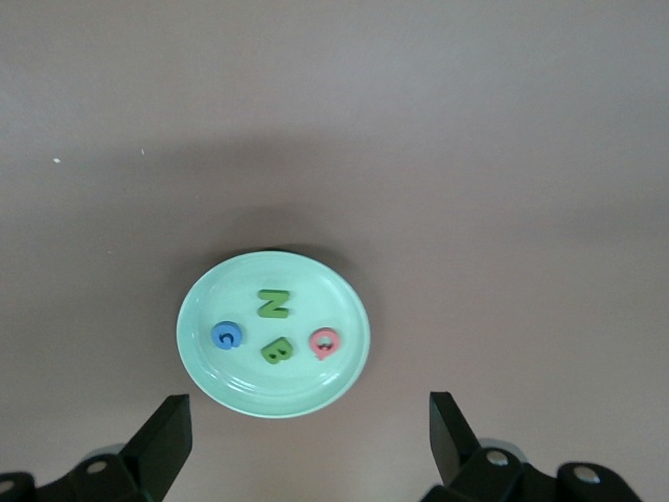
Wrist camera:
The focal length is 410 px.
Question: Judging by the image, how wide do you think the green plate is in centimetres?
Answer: around 19.9 cm

